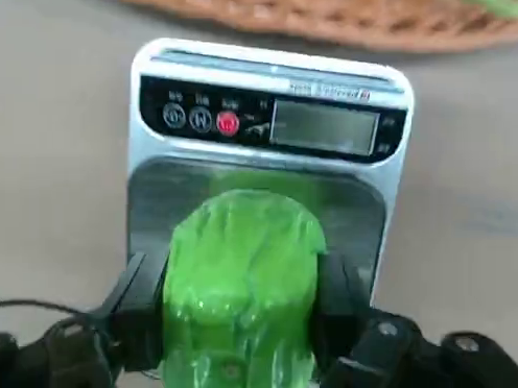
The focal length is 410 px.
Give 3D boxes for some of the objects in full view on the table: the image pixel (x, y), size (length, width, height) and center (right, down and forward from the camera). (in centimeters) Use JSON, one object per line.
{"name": "silver digital kitchen scale", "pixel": [330, 136], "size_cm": [14.6, 11.5, 2.9], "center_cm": [0.3, -2.0, 22.1]}

